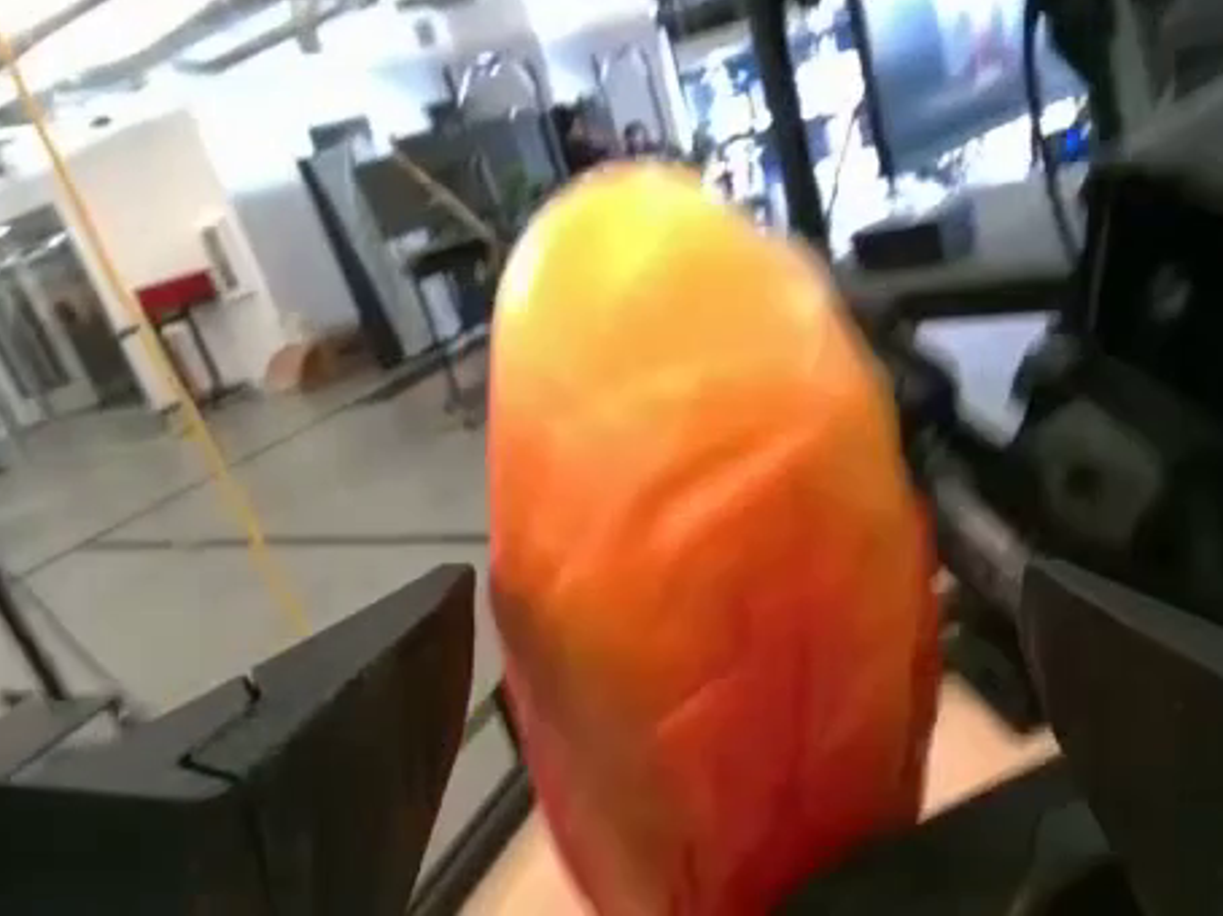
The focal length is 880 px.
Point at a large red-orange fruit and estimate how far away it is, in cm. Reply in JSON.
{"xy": [715, 553], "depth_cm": 8.6}
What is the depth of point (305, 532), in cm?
386.2
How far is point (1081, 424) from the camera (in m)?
0.15
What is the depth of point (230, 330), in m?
6.01
